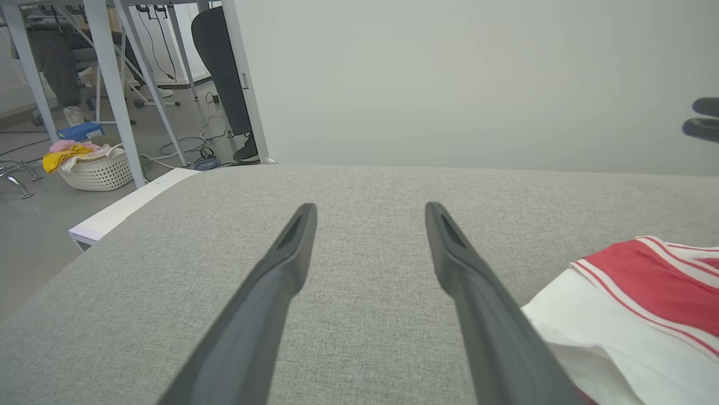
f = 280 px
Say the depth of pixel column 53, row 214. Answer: I'd estimate 39.7 in.
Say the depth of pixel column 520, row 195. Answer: I'd estimate 13.0 in.
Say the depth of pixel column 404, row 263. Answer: I'd estimate 9.6 in.
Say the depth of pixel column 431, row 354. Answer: I'd estimate 7.1 in.
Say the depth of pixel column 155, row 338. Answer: I'd estimate 7.8 in.
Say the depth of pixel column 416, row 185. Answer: I'd estimate 14.2 in.
